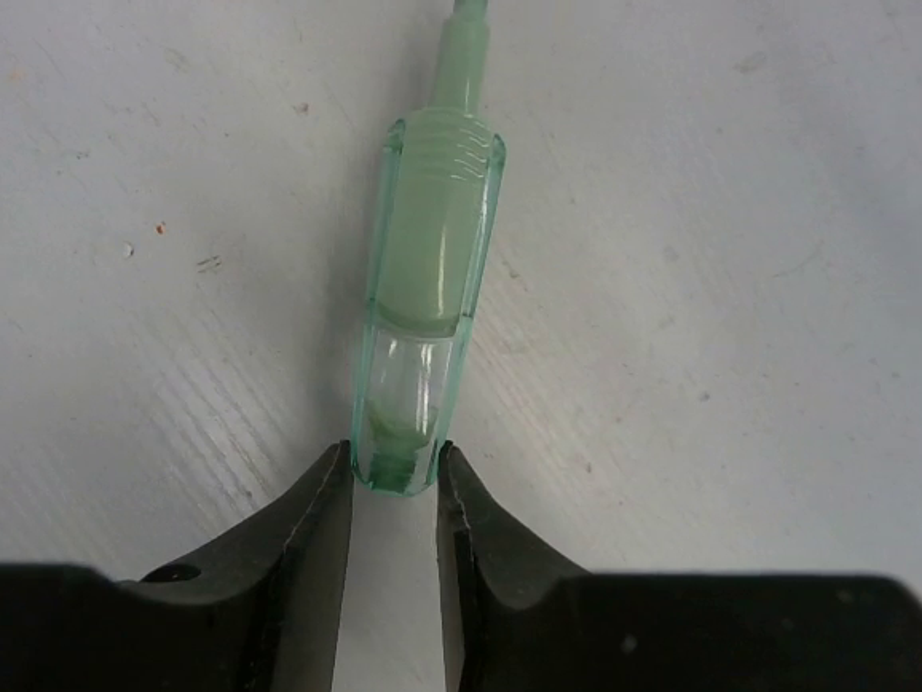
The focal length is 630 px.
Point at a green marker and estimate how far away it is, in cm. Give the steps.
Pixel: (429, 239)
Edge pixels: (374, 234), (485, 256)
Size in pixels = sqrt((485 - 374)^2 + (256 - 234)^2) = 113 px
True size ≈ 2.5 cm
Depth = focal length * true size / size in pixels = 630 * 2.5 / 113 = 13.9 cm
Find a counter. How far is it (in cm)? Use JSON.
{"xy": [709, 319], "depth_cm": 17.3}
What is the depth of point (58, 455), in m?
0.16
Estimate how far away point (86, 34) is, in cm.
14.7
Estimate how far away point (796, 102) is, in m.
0.17
